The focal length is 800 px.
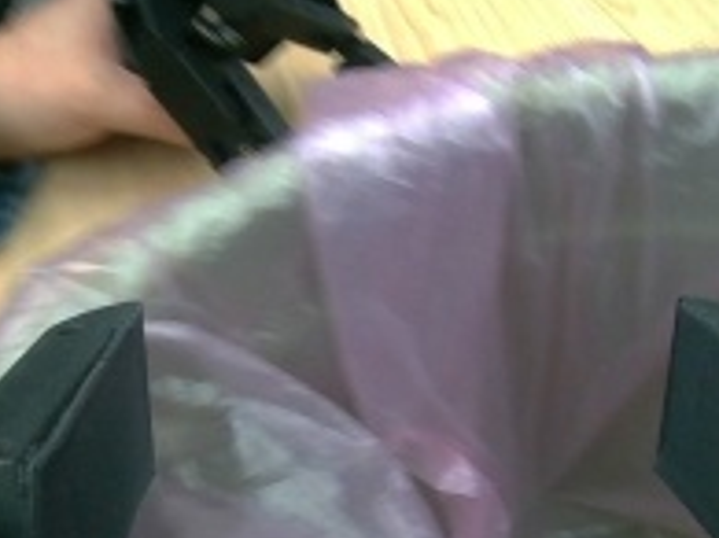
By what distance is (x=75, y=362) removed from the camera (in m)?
0.081

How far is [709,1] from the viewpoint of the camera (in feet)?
1.389

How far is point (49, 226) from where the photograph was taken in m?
0.370

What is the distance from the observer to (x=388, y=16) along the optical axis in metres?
0.436

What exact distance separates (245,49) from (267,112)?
0.053 metres

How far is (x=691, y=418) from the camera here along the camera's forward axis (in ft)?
0.320

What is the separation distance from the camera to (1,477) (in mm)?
63

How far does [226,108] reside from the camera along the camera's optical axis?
12.21 inches

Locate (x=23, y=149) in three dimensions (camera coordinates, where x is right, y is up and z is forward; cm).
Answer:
(-15.5, 5.5, 36.8)

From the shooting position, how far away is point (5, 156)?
370mm

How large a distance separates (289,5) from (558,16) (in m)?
0.160

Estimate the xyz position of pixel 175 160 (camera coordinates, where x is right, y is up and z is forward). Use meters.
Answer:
(-0.089, 0.052, 0.385)

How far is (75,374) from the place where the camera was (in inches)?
3.11

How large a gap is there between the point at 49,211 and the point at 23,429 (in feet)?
1.084

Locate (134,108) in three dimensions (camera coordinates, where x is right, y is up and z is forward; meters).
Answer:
(-0.094, 0.067, 0.334)
